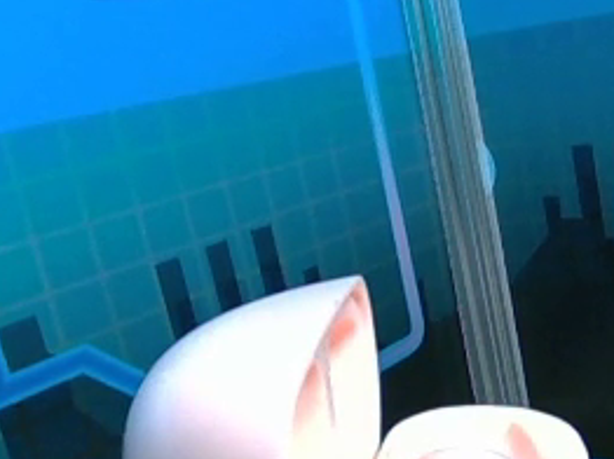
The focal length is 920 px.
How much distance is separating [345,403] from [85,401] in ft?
1.842

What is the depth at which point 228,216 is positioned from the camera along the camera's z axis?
0.692m

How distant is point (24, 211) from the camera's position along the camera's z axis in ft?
1.942

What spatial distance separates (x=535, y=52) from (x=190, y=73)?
11.68 inches

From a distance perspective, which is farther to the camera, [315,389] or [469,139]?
[469,139]

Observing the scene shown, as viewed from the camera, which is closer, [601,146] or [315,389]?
[315,389]

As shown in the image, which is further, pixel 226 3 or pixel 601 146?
pixel 601 146

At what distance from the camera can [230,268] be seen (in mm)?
692

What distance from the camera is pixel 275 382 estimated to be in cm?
7.0

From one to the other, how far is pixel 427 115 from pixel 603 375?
0.290 meters

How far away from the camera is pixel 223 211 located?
68.9 centimetres

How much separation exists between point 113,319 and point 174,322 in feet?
0.153

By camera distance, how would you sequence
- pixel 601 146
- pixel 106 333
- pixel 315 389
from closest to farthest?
pixel 315 389
pixel 106 333
pixel 601 146

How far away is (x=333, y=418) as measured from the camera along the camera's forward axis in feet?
0.246

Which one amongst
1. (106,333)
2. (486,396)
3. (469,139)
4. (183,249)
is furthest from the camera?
(486,396)

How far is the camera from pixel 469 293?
86.0 centimetres

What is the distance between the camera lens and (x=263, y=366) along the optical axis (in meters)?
0.072

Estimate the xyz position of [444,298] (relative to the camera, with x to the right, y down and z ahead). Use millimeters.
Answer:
(130, 65, 853)

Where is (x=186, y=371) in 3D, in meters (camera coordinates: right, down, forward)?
(-0.009, 0.011, 0.072)

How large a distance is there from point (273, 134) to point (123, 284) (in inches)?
6.69

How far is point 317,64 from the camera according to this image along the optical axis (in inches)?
29.69

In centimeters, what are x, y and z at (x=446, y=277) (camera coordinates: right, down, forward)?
(13.2, 4.6, 85.6)

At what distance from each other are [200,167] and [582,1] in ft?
1.102
